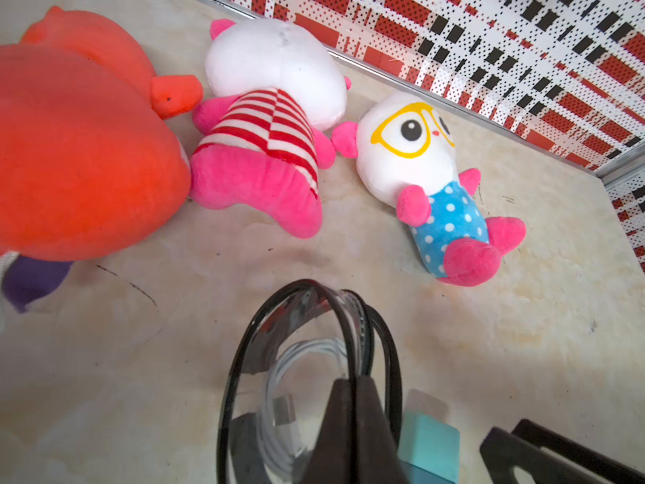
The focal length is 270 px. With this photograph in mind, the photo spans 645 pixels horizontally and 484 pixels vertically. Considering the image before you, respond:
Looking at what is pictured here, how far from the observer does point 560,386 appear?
0.912 ft

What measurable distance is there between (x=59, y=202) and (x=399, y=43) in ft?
1.53

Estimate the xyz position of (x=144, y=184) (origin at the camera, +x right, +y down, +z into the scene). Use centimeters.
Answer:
(-9.5, -3.0, 15.9)

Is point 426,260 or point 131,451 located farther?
point 426,260

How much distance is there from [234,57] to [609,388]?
529 mm

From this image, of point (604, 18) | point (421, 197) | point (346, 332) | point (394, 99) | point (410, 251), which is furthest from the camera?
point (604, 18)

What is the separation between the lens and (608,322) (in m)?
0.34

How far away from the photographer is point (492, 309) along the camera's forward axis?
0.29m

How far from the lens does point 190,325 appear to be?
0.21 meters

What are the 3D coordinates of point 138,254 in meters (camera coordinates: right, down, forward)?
(-0.133, 0.009, 0.216)

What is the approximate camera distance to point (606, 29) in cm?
35.6

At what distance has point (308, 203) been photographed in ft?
0.71

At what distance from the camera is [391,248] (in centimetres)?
28.4

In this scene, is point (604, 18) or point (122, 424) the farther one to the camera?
point (604, 18)

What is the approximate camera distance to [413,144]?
24.0 centimetres

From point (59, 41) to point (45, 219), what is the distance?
11.2 centimetres

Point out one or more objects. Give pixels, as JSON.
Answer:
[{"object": "opened case", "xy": [240, 358]}]

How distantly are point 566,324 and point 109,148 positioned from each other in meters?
0.48
